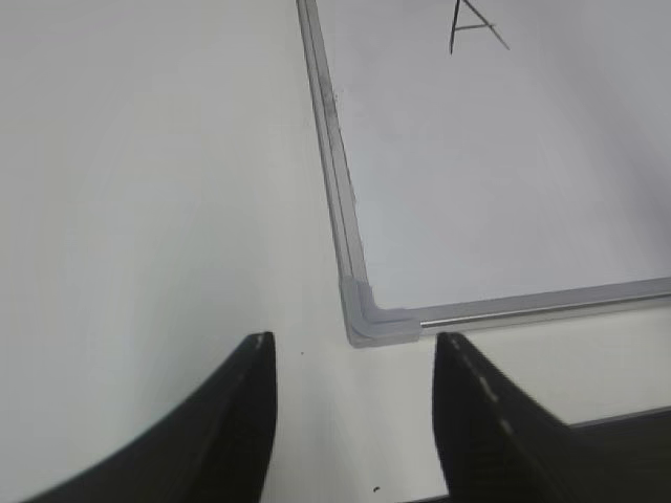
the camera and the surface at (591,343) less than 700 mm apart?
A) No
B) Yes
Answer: B
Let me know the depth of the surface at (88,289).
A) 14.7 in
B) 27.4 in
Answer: A
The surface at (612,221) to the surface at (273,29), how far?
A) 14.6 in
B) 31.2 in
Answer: A
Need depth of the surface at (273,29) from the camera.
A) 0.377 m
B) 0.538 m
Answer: B
